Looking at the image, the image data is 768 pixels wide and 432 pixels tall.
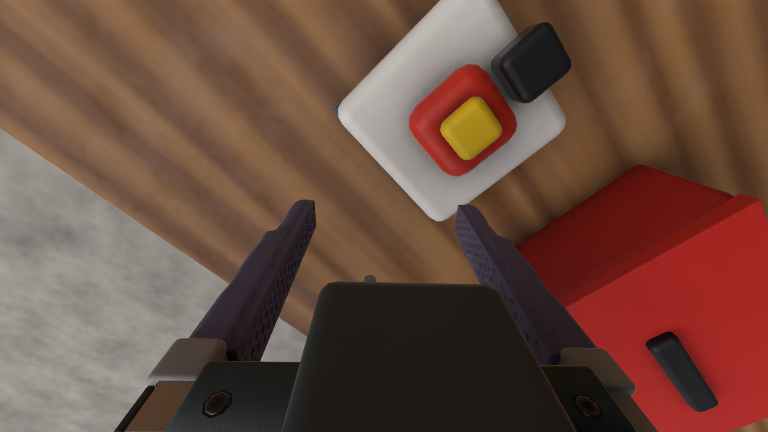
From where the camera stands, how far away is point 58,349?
5.083 feet

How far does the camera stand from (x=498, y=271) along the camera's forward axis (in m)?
0.110

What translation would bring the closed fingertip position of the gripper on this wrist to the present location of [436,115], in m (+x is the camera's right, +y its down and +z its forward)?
(0.031, -0.062, 0.013)

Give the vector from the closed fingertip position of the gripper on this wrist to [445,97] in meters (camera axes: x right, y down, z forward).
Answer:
(0.036, -0.072, 0.009)

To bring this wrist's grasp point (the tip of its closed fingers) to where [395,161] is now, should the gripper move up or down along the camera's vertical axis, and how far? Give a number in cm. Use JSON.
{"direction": "up", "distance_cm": 4.1}

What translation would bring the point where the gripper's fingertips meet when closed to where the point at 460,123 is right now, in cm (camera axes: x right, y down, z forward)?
(4.3, -5.4, 0.1)

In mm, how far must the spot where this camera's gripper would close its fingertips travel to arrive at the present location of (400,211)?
141

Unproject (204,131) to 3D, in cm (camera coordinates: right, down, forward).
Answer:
(-16.5, -7.8, 26.7)

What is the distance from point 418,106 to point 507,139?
6.3 cm

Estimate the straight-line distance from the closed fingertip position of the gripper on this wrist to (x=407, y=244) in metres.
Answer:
0.163

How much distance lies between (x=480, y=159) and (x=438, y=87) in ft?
0.179

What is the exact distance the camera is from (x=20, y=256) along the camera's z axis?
129.1cm

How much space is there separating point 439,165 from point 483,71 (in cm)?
6.3

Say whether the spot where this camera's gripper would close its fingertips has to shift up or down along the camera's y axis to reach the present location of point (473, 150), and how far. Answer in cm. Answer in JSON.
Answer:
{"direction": "up", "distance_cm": 3.9}

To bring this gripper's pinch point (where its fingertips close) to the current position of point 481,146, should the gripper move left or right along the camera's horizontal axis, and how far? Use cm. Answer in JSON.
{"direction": "right", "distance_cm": 5.8}

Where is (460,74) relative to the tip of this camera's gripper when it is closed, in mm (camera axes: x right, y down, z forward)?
(45, -85, 7)

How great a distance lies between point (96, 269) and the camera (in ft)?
4.367

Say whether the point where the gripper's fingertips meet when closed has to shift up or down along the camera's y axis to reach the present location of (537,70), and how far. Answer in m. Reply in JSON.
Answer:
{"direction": "up", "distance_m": 0.087}

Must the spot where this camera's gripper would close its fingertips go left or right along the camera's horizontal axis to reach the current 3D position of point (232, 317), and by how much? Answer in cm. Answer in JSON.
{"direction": "left", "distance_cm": 4.4}

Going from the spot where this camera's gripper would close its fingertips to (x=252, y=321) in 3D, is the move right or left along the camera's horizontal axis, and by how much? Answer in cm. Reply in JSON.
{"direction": "left", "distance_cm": 3.9}
